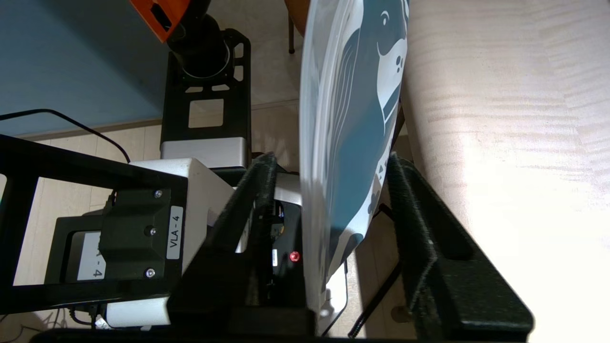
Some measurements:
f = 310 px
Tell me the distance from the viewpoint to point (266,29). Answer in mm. 1427mm
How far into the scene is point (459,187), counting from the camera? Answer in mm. 289mm
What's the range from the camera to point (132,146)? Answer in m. 1.295m
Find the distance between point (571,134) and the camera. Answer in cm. 28.7cm
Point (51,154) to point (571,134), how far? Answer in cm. 41.8cm
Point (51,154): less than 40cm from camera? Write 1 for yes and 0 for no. 1
